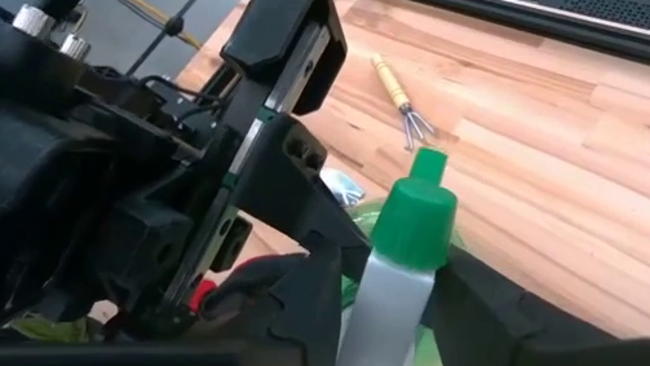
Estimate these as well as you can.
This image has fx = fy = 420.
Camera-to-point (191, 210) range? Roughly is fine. 13 centimetres from the camera.
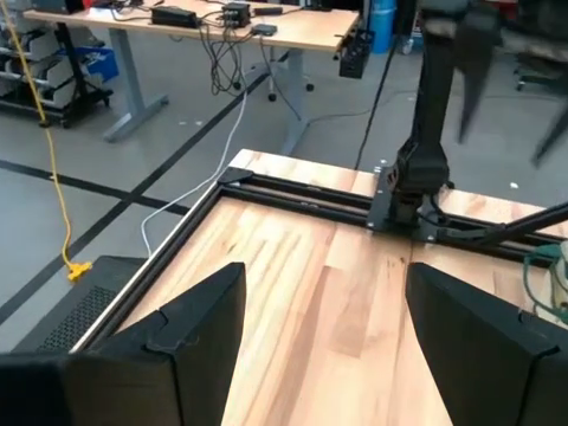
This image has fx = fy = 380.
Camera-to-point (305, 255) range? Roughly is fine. 68 centimetres from the camera.
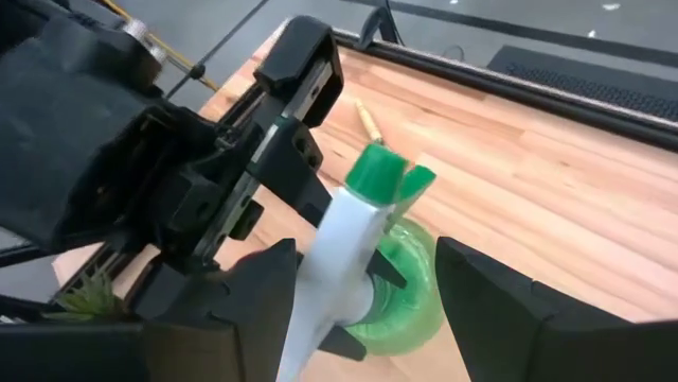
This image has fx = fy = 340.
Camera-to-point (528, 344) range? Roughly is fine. 6 centimetres from the camera.
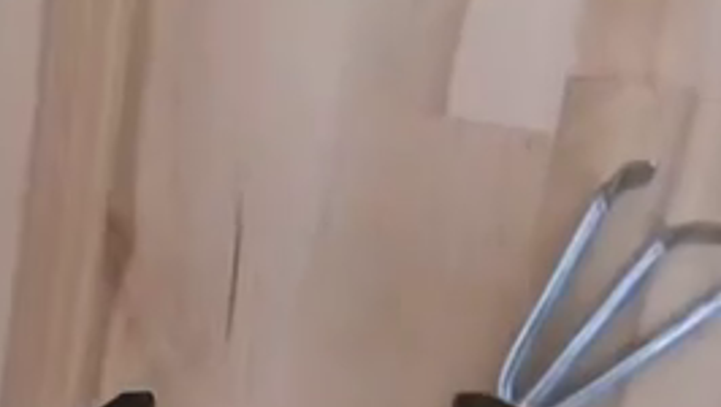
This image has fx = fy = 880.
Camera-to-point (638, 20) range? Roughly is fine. 19 centimetres from the camera.
